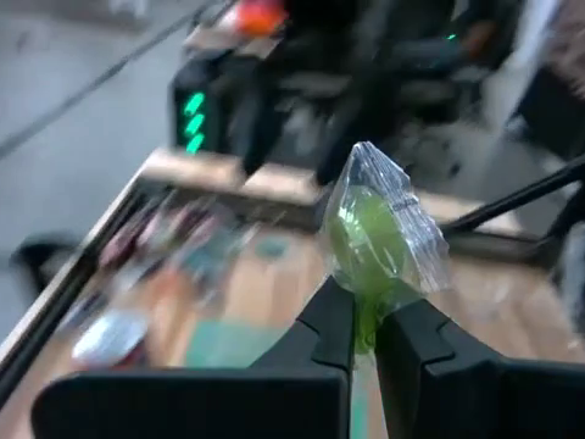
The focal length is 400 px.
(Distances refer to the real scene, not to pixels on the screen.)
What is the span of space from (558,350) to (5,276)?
1857 mm

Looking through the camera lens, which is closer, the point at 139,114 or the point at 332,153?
the point at 332,153

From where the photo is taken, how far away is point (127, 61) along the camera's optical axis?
3651 millimetres

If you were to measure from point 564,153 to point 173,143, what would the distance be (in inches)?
108.31

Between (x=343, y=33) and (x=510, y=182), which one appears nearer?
(x=343, y=33)

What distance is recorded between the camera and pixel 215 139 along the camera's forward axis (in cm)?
215.1

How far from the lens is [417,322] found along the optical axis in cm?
7.2

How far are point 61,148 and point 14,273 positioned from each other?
104.6 centimetres

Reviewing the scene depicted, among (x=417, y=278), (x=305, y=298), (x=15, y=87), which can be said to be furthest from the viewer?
(x=15, y=87)

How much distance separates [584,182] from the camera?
0.577 metres

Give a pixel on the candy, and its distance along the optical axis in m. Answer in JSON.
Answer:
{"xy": [380, 238], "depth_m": 0.085}

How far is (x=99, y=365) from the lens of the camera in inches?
13.15

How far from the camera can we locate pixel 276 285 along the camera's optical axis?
0.586 m

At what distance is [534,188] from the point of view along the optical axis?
23.48 inches

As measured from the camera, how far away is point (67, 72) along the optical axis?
3.278 m

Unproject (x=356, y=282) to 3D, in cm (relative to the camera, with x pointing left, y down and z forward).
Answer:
(-1.4, 1.4, 8.6)

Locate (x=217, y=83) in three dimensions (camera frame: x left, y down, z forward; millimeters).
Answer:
(53, -97, 286)

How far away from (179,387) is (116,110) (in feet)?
10.533
